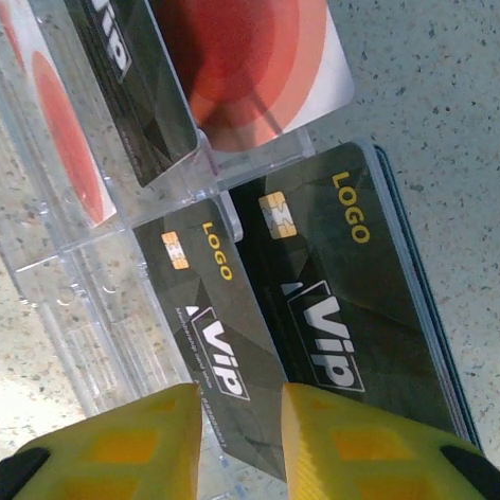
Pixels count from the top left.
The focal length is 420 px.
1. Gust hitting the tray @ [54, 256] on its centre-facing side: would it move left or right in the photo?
left
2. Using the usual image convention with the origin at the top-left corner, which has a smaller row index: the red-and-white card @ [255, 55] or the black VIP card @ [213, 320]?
the red-and-white card
